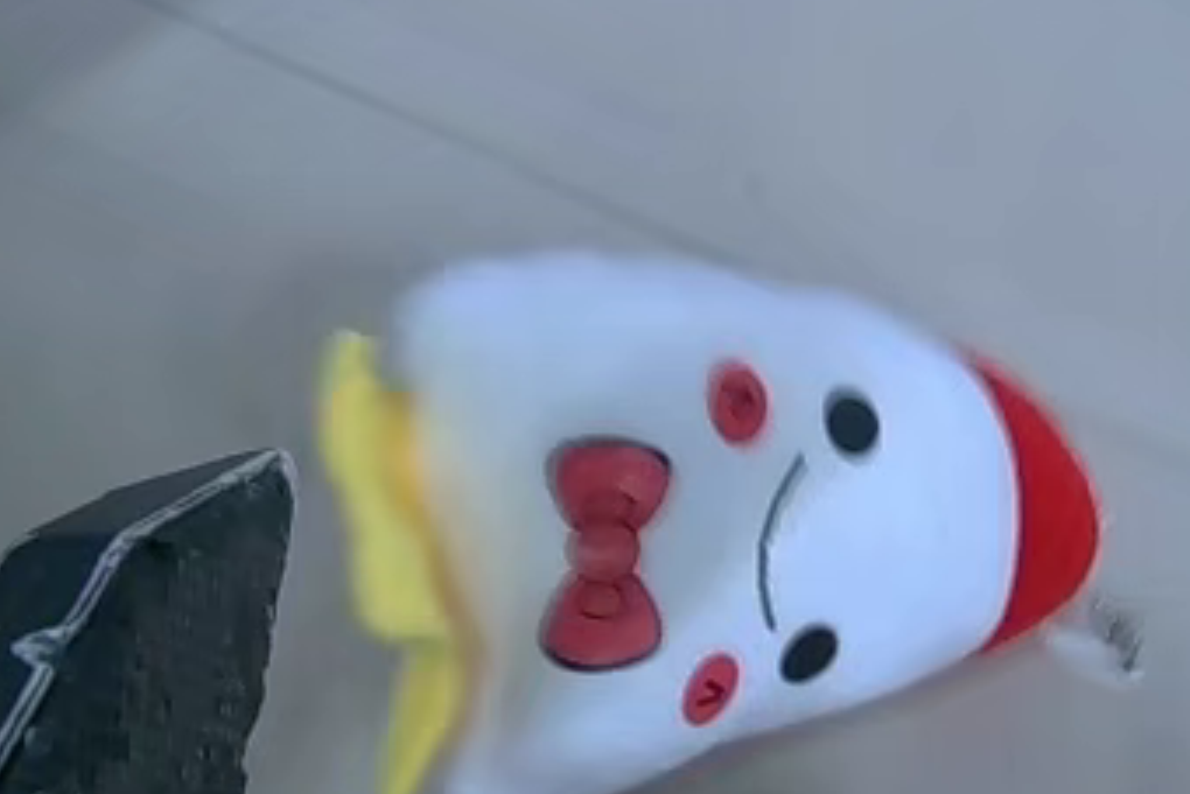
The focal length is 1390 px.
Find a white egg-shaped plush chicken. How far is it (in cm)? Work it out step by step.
Position in the image: (719, 526)
Endpoints: (648, 256), (763, 732)
Size in pixels = sqrt((763 - 648)**2 + (732 - 256)**2) = 490 px
True size ~ 6.1 cm
Distance = focal length * true size / size in pixels = 1390 * 6.1 / 490 = 17.3 cm
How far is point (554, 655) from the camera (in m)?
0.152
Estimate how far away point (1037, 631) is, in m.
0.201
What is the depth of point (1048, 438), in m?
0.191
